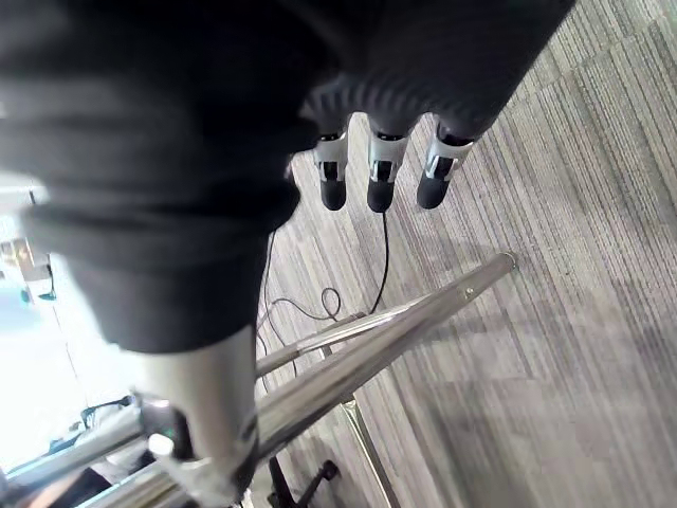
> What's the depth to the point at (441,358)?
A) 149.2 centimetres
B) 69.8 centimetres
B) 69.8 centimetres
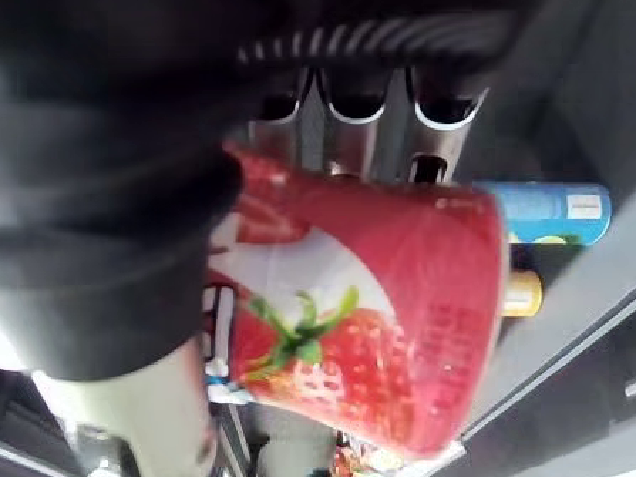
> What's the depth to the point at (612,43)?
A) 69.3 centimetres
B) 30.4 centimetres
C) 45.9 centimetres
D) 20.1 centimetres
C) 45.9 centimetres
